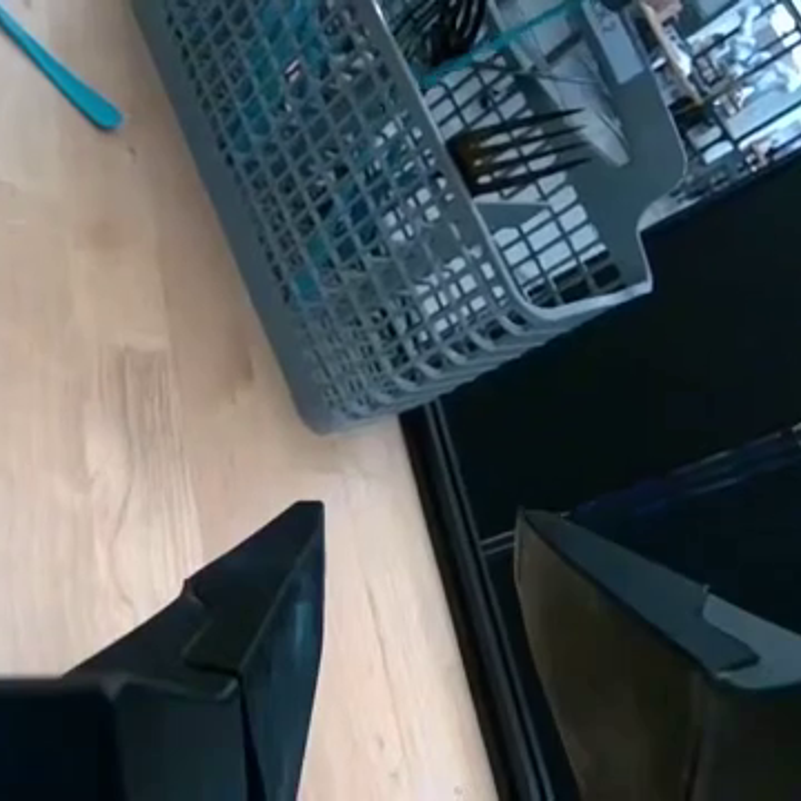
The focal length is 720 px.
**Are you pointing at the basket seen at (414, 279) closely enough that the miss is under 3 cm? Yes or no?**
yes

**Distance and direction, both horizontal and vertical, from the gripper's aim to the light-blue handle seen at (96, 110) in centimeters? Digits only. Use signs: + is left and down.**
13.3, -6.6

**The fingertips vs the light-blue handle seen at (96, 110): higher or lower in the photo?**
lower

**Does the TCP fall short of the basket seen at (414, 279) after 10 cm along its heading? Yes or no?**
yes

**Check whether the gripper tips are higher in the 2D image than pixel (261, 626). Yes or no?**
yes

